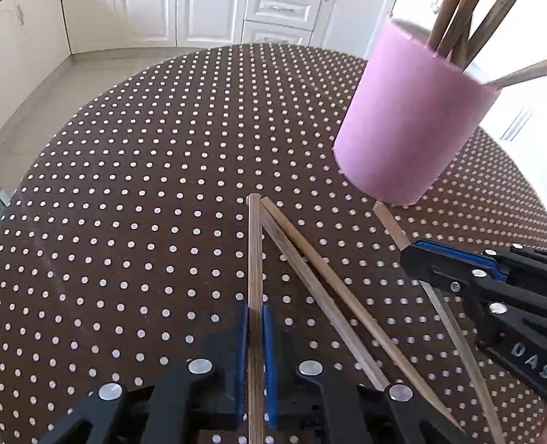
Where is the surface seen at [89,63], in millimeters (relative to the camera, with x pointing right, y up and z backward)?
(-1188, 1084, -1446)

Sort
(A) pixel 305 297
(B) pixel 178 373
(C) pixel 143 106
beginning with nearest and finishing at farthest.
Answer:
(B) pixel 178 373 → (A) pixel 305 297 → (C) pixel 143 106

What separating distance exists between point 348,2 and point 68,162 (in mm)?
1704

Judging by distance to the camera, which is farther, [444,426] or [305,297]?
[305,297]

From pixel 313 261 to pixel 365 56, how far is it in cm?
182.7

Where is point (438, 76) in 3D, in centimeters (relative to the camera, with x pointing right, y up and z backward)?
(8.0, 7.1, -11.2)

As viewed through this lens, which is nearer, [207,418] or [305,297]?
[207,418]

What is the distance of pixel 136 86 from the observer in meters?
0.226

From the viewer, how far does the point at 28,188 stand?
5.88 inches

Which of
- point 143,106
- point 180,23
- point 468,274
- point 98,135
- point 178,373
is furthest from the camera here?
point 180,23

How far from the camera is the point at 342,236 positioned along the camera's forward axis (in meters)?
0.172

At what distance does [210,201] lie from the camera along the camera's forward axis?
0.168 m

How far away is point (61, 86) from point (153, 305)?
187.4 centimetres

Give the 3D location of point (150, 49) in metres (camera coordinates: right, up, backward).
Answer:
(-0.752, 1.113, -1.502)

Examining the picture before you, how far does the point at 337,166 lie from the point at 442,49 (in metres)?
0.115

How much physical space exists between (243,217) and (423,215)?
13.2 centimetres

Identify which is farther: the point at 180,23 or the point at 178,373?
the point at 180,23

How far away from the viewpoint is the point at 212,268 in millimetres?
146

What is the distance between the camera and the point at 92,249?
0.138 metres

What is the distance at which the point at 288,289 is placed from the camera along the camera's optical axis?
5.79 inches

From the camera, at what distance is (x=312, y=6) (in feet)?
4.256

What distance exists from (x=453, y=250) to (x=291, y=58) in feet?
0.873

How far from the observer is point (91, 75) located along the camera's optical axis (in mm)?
1358
